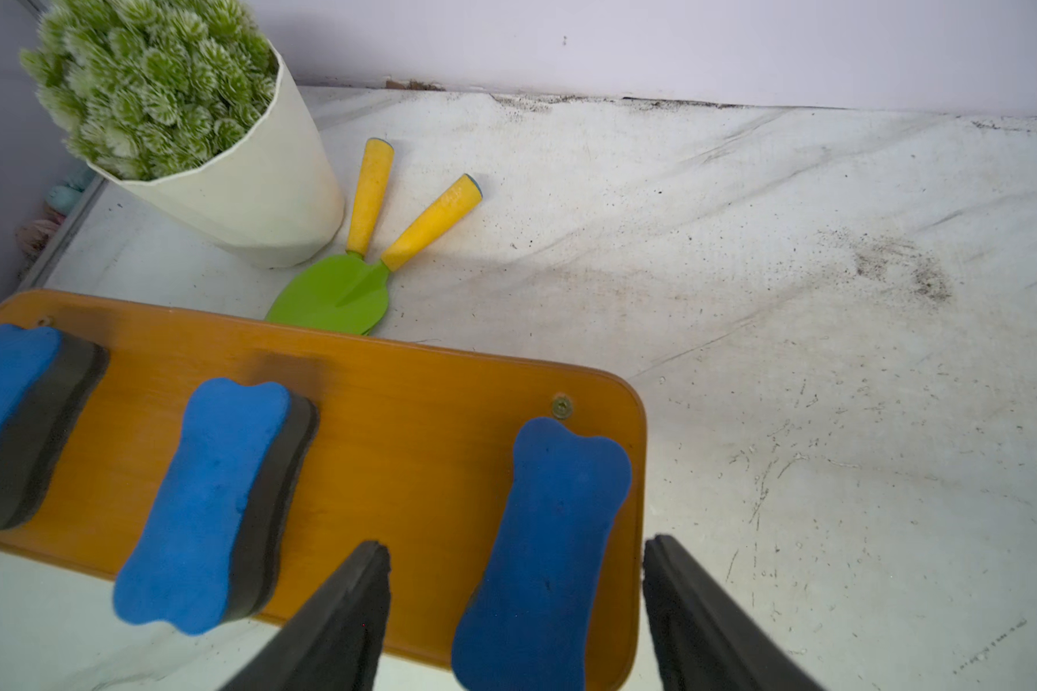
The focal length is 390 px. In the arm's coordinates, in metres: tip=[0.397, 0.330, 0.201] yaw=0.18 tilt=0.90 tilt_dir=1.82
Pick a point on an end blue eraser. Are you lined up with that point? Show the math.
End blue eraser: pixel (555, 509)
Going straight down, the gripper lands at: (520, 555)
Error right in the image ≈ 0.010 m
Error up in the image ≈ 0.011 m
Image right, in the arm's axes = (cos(yaw), sin(yaw)) = (cos(0.18), sin(0.18)) = (0.984, 0.179)
Image up, in the arm's axes = (-sin(yaw), cos(yaw)) = (-0.179, 0.984)
Move = error right · image right + error up · image up = 0.010 · (0.984, 0.179) + 0.011 · (-0.179, 0.984) = (0.008, 0.013) m
Target = tip + move = (0.397, 0.330) + (0.008, 0.013) = (0.405, 0.343) m
Length of the move = √(0.008² + 0.013²) = 0.015 m
Lined up (within 0.02 m)? 0.015 < 0.02, so yes
